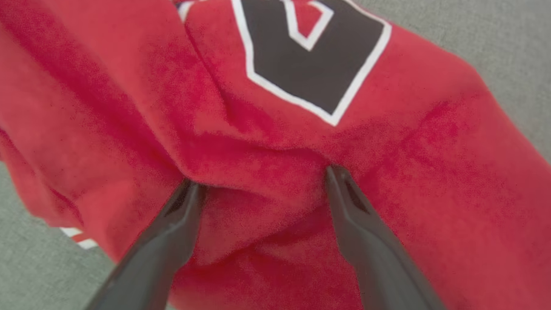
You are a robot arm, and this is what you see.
> Which of the two, the spot at pixel (48, 264) or the spot at pixel (518, 50), is further from the camera?
the spot at pixel (518, 50)
> Depth estimate for the spot at pixel (471, 4), please. In cm, please.
19.1 cm
> please estimate depth for the spot at pixel (462, 36)
In cm, please.
18.0 cm
> So how far away from us is the spot at pixel (468, 16) in this picture in cm?
18.7 cm
> distance from the spot at pixel (468, 16) to the spot at pixel (462, 36) in cm?
1.9 cm
> So how far away from us is the spot at pixel (497, 51) in this picture in cm?
17.7 cm
> What's the depth to the spot at pixel (536, 0) in cm?
19.9 cm
> What's the length of the vector from the spot at pixel (471, 4) to the spot at pixel (48, 264) in cm?
27.9 cm
